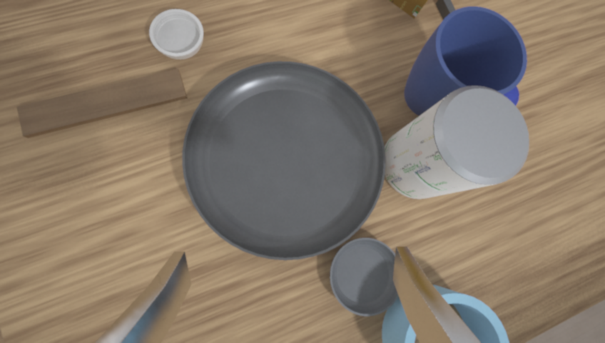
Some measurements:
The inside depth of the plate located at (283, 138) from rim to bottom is 1.9 centimetres.
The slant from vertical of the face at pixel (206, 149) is 63 degrees.
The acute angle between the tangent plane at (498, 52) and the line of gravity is 4 degrees.
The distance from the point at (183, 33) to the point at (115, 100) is 9.5 centimetres.
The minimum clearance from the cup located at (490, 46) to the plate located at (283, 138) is 4.5 centimetres.
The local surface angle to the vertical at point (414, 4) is 0 degrees.
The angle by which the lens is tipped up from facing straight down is 13 degrees.
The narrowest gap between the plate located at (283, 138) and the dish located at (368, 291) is 0.6 centimetres.
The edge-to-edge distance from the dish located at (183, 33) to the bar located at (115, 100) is 1.1 centimetres.
